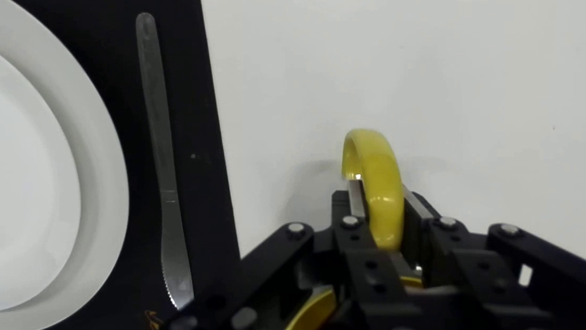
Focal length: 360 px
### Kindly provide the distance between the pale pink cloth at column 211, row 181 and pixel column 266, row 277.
No pale pink cloth in view, so I can't say.

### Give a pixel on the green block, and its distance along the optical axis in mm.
I can't see the green block here.

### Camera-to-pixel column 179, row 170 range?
The camera is 250mm from pixel column 179, row 170.

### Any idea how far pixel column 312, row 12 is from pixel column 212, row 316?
Roughly 185mm in a straight line.

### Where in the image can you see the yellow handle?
column 370, row 148

